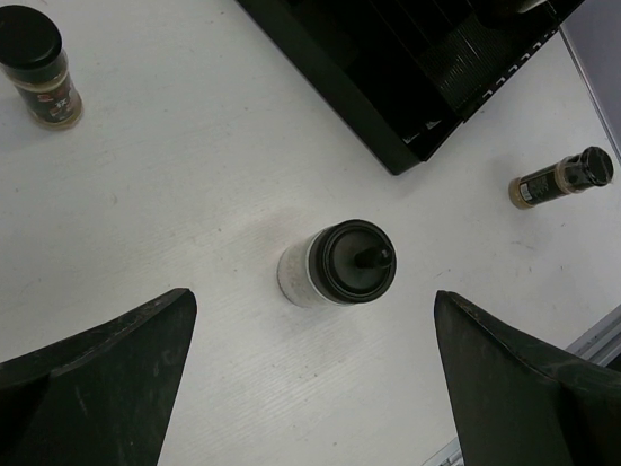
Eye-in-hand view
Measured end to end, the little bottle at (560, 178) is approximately 11 centimetres.
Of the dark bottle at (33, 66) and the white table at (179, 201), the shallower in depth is the dark bottle.
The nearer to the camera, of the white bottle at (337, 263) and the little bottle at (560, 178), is the white bottle.
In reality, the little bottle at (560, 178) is 3 centimetres wide.
